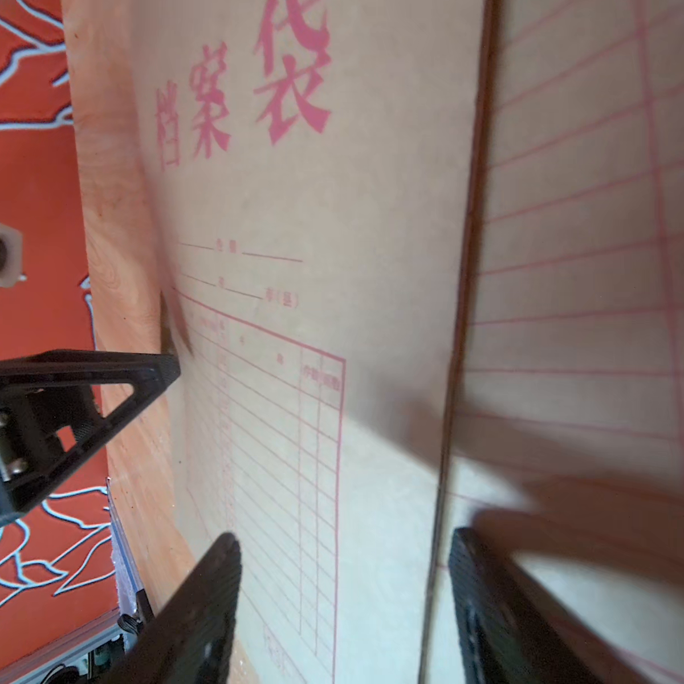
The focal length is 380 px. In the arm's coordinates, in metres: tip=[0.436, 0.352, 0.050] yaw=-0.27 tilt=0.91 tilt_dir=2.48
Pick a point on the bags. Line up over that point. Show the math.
Bags: at (439, 533)
Spot straight below the gripper: (399, 521)
Gap right in the picture ~ 0.013 m
Gap up in the picture ~ 0.003 m
Picture right, in the arm's axes = (cos(yaw), sin(yaw)) = (cos(-0.27), sin(-0.27)) = (0.964, -0.267)
Picture up, in the arm's axes = (-sin(yaw), cos(yaw)) = (0.267, 0.964)
Move = gap right * picture right + gap up * picture up = 0.013 * (0.964, -0.267) + 0.003 * (0.267, 0.964) = (0.013, -0.001) m
New position = tip + move = (0.436, 0.352) + (0.013, -0.001) = (0.449, 0.351) m
Distance to move = sqrt(0.013**2 + (-0.001)**2) = 0.013 m
Lined up to begin with (within 0.02 m)? 0.013 < 0.02, so yes
